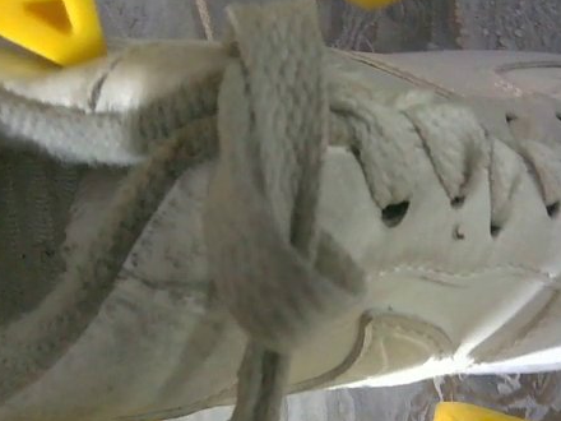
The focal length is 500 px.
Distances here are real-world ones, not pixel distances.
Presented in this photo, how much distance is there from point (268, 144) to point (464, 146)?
29mm

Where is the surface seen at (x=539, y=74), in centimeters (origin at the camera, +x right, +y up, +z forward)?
(6.3, 3.3, 12.1)

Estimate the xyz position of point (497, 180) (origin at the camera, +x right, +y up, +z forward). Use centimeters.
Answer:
(3.1, 0.4, 7.1)

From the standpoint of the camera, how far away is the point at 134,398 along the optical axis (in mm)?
60

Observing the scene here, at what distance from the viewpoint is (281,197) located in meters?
0.047

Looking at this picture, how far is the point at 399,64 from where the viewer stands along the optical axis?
0.394 ft

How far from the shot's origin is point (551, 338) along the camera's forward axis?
0.097 meters

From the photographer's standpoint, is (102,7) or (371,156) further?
(102,7)

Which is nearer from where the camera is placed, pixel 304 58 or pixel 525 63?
pixel 304 58

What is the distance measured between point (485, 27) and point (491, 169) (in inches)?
5.71

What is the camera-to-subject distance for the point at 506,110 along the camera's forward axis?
10.0 cm

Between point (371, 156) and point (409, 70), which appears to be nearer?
point (371, 156)

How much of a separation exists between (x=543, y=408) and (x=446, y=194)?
12.2cm

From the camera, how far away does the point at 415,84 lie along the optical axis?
112 millimetres

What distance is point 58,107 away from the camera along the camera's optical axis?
6.4cm

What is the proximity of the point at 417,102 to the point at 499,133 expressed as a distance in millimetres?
27

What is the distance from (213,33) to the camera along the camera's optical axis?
0.581 feet

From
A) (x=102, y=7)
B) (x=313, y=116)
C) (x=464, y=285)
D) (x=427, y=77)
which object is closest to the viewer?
(x=313, y=116)

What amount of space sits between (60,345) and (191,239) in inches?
0.74

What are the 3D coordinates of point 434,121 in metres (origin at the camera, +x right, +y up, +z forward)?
(0.019, 0.011, 0.061)

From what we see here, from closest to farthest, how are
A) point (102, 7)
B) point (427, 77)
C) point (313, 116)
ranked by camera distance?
point (313, 116), point (427, 77), point (102, 7)

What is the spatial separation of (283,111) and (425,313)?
44 millimetres

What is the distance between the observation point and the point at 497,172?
71mm
